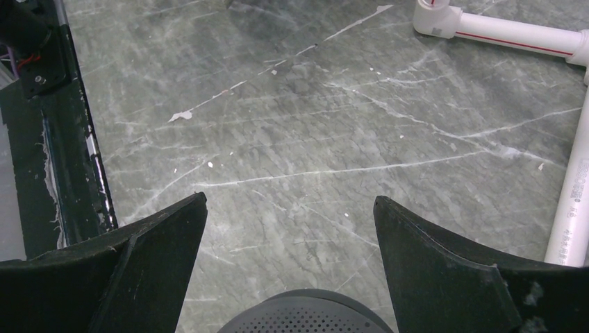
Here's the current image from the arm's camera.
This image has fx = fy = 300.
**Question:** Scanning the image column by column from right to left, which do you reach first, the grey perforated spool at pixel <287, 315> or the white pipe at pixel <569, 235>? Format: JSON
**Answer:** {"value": "the white pipe"}

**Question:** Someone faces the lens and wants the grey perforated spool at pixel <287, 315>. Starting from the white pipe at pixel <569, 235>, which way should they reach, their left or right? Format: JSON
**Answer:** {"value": "right"}

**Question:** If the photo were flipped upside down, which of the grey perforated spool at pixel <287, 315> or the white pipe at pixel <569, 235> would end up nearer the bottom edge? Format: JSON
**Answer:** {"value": "the white pipe"}

